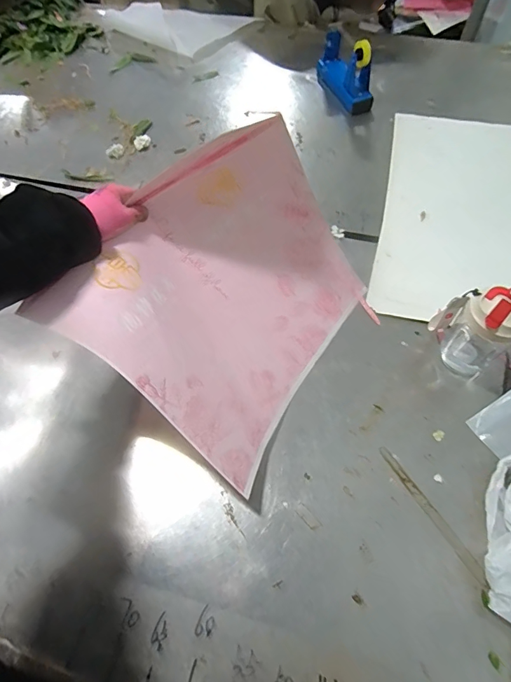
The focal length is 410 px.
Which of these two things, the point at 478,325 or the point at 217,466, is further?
the point at 478,325

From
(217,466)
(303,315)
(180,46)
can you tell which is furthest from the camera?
(180,46)

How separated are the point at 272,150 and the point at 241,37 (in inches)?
36.30

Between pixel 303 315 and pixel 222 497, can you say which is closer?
pixel 222 497

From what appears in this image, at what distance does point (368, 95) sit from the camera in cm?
103.4

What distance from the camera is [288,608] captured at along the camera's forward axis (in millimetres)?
516

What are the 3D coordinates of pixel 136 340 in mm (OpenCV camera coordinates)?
(-142, 0, 488)

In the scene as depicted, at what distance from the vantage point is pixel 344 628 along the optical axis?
0.51m

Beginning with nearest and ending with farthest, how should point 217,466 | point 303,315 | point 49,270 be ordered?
point 49,270 < point 217,466 < point 303,315

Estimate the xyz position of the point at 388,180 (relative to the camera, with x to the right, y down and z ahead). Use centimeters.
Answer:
(30.0, -36.2, 91.9)

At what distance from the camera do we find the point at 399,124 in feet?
3.37

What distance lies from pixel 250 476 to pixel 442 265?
562 mm

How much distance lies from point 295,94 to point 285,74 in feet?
0.29

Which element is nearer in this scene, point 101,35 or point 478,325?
point 478,325

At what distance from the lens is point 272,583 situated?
52.7 centimetres

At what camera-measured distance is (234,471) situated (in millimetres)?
523

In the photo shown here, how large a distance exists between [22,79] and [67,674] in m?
1.35

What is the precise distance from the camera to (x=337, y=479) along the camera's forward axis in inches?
23.28

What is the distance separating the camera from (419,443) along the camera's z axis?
623 millimetres

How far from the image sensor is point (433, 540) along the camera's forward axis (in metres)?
0.55

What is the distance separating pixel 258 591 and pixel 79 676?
23.3 cm

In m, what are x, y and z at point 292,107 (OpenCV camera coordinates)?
(0.095, -0.609, 1.064)

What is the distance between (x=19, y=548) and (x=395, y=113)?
1.20 meters
